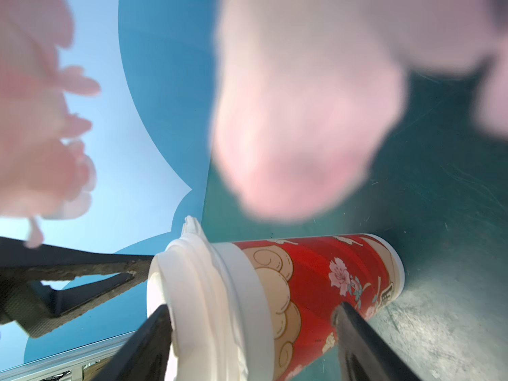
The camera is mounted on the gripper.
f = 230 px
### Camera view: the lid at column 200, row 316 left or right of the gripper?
That's left.

